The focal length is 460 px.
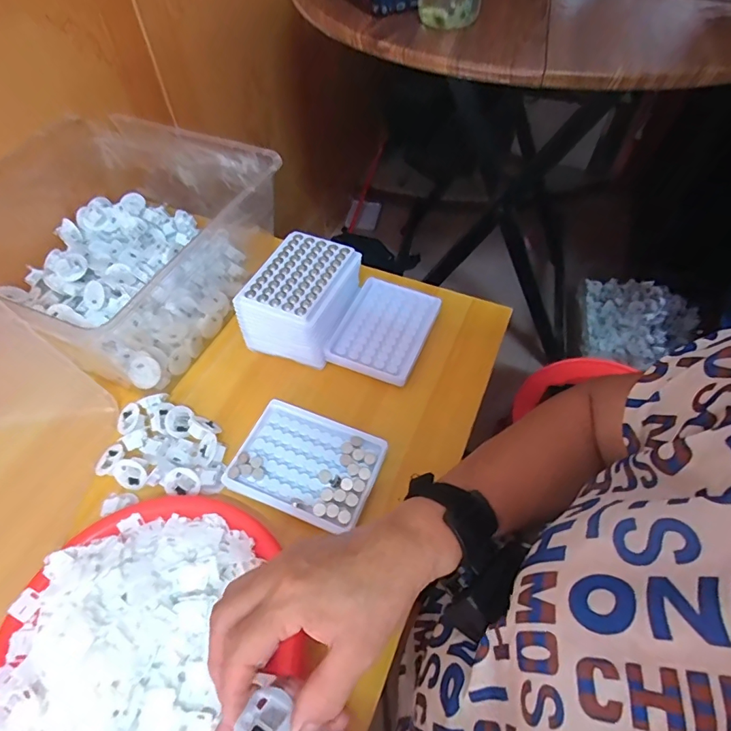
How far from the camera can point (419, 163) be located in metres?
1.354

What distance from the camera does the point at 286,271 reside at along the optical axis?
0.506m

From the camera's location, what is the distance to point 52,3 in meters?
0.515

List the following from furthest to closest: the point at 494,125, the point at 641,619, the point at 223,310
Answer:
the point at 494,125
the point at 223,310
the point at 641,619

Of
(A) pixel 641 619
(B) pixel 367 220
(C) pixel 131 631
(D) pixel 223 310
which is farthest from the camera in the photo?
(B) pixel 367 220

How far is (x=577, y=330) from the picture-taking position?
45.62 inches

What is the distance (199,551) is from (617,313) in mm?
1027

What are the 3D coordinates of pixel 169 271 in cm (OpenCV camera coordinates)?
(-23.0, -11.1, 53.8)

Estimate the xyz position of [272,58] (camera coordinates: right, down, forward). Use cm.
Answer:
(-17.8, -58.8, 87.6)

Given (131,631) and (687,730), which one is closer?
(687,730)

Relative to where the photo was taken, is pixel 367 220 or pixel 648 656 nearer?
pixel 648 656

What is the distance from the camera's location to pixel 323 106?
3.763ft

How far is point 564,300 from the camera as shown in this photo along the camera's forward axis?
3.874ft

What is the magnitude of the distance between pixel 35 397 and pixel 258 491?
0.817 ft

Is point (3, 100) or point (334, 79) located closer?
point (3, 100)

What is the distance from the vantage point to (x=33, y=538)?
44.0 cm

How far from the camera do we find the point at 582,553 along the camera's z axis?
22.3 centimetres

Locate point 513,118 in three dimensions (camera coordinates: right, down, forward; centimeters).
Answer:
(32.8, -54.9, 101.4)

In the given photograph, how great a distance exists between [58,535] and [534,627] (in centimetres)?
44.0

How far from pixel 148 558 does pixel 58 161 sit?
1.667 feet

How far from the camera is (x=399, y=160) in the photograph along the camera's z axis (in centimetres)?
136.2

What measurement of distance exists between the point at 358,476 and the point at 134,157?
511 mm

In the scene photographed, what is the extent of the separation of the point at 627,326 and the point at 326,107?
0.898 metres
